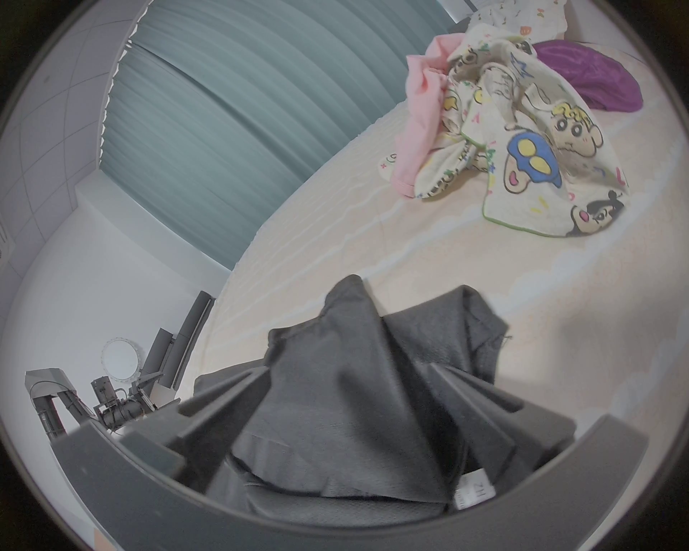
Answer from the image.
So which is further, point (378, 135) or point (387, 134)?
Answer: point (378, 135)
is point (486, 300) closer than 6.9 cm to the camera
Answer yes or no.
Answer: no
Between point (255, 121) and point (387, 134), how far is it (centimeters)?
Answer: 124.4
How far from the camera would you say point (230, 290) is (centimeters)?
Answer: 74.5
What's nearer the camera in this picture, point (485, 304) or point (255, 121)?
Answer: point (485, 304)
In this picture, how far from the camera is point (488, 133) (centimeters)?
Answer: 9.8
